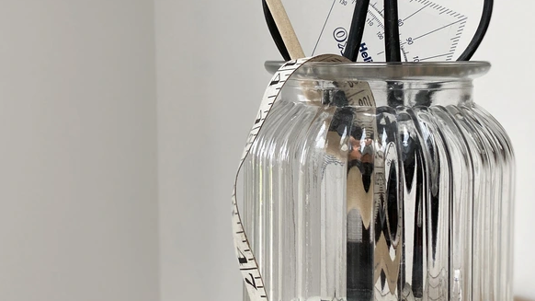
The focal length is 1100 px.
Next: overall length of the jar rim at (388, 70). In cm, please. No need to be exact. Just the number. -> 9
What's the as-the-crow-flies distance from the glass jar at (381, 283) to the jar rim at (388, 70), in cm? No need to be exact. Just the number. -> 9
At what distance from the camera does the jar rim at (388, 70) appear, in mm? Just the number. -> 457
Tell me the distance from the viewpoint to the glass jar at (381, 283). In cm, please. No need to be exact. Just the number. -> 46
